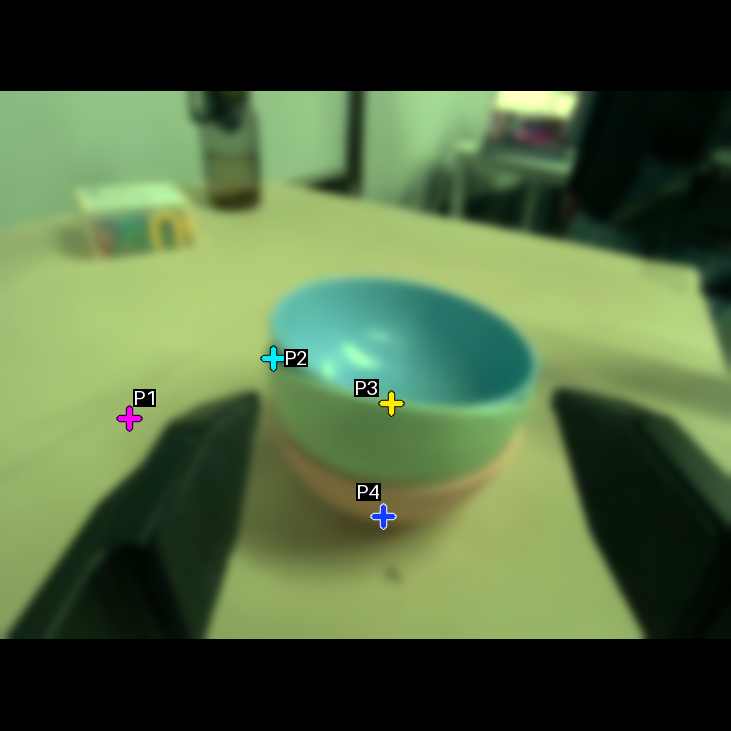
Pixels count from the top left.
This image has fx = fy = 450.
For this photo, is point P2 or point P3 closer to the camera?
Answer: Point P3
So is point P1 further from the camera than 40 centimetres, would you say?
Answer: No
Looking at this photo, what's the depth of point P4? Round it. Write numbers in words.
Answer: Twenty-one centimetres
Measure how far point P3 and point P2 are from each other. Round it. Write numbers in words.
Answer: Seven centimetres
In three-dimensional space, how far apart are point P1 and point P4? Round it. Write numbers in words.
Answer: Nineteen centimetres
